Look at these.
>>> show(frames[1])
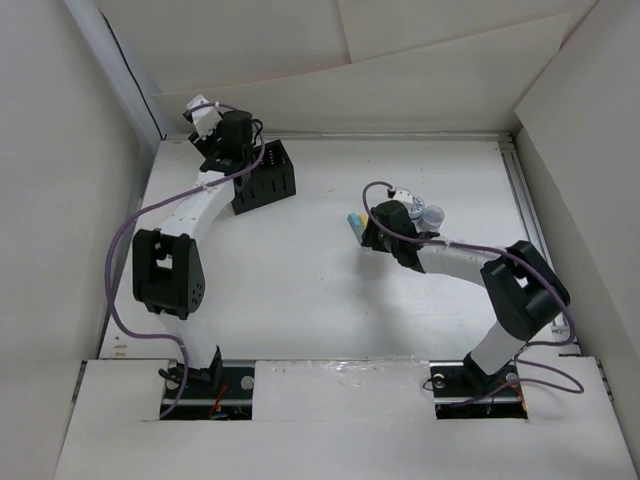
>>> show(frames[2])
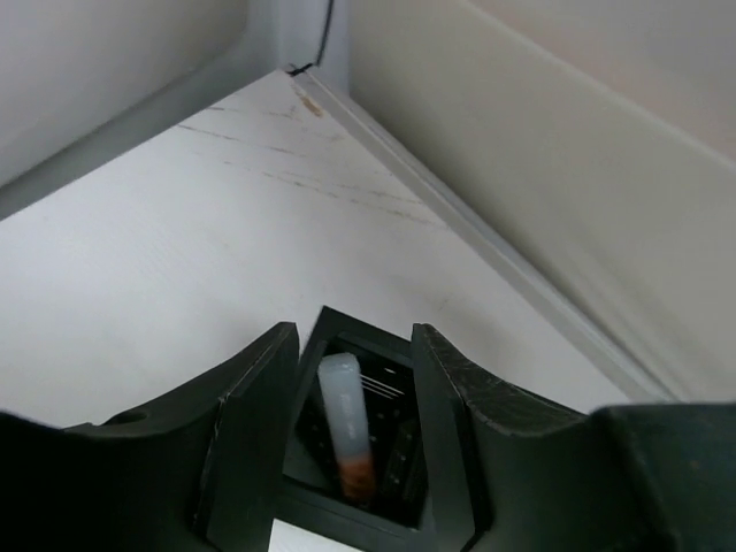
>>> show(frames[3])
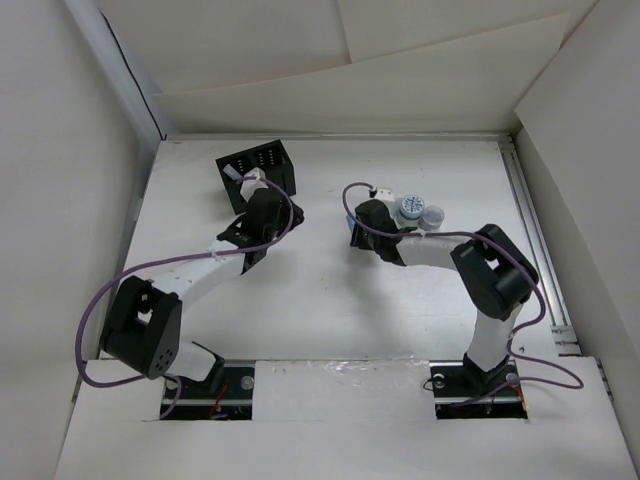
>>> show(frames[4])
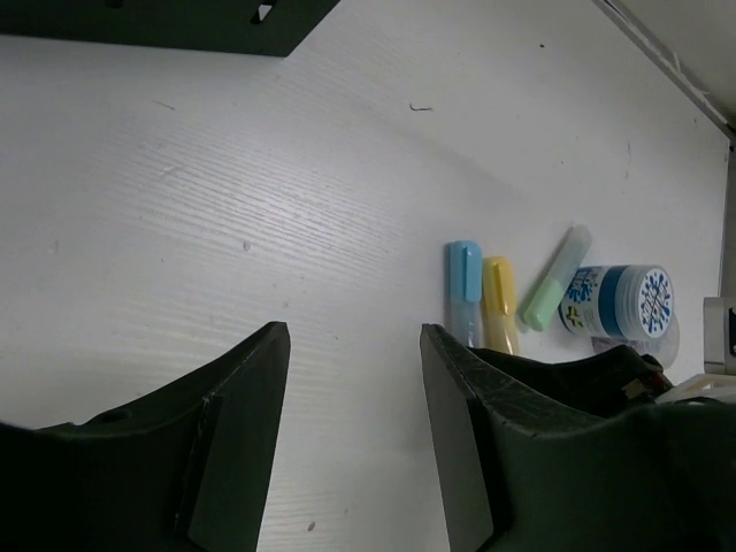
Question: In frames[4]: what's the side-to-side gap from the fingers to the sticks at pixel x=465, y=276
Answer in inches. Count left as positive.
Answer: -2.9

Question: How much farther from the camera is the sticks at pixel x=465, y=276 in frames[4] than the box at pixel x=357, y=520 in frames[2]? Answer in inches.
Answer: 4.3

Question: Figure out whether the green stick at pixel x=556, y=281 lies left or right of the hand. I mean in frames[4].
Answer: right

